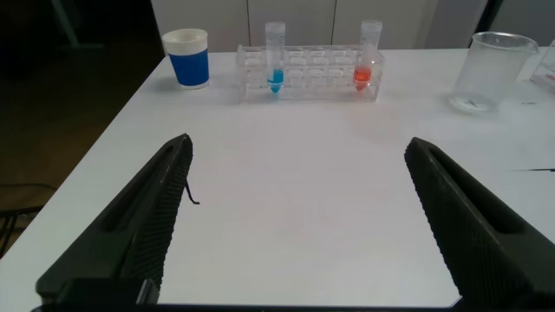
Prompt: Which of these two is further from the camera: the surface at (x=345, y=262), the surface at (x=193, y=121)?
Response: The surface at (x=193, y=121)

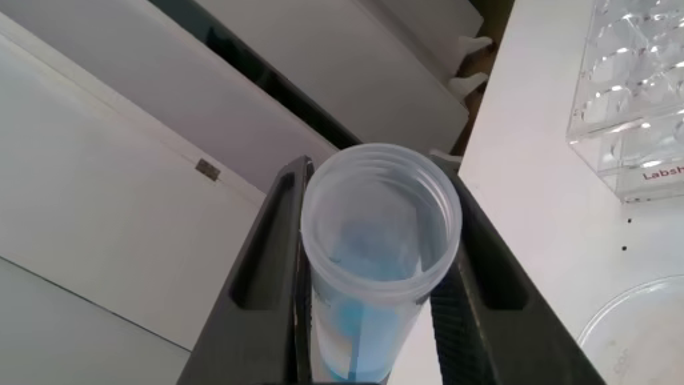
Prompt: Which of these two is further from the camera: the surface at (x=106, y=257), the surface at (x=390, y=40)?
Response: The surface at (x=390, y=40)

